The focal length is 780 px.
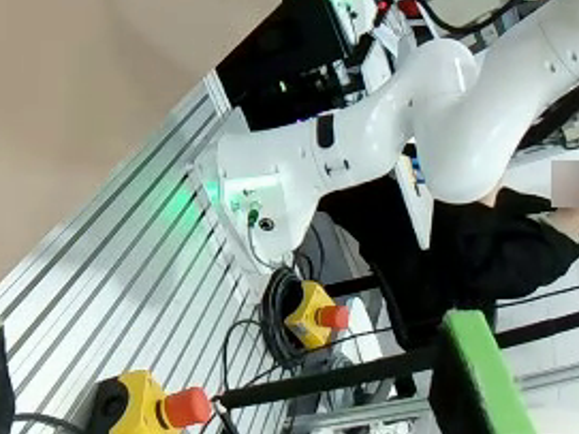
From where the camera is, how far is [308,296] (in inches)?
46.70

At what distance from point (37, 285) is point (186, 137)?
40.2cm

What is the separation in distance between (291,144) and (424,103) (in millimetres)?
204

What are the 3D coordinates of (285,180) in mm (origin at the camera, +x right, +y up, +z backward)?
(-6, 50, -1085)

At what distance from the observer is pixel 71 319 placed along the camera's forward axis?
2.404 feet

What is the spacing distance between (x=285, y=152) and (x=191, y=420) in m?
0.475

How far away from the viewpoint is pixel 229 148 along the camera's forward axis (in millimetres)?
1110

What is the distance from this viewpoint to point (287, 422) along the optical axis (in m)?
1.117

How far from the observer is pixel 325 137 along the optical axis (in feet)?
3.487

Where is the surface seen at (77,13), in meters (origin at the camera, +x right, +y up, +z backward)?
(-0.176, 0.168, -0.612)

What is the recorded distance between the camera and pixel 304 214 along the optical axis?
3.723ft

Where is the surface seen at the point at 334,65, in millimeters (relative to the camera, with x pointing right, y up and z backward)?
(133, 438, -2218)

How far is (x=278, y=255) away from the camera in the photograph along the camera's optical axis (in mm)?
1127

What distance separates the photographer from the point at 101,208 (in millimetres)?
827

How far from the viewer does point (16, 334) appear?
2.151ft
